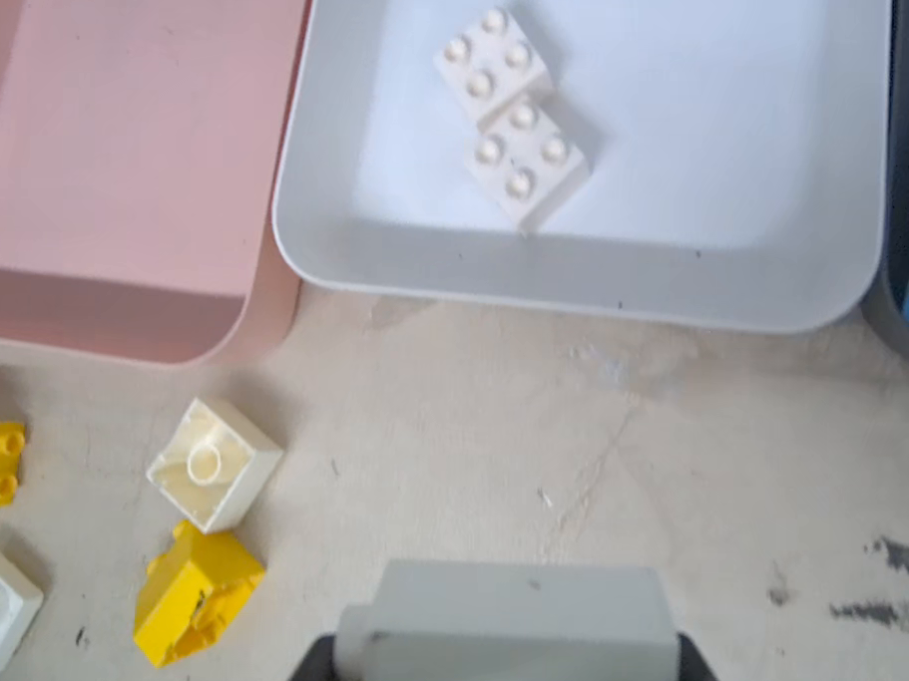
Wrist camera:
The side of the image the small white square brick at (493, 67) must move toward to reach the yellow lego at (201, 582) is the left.
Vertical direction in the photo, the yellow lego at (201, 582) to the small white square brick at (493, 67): up.
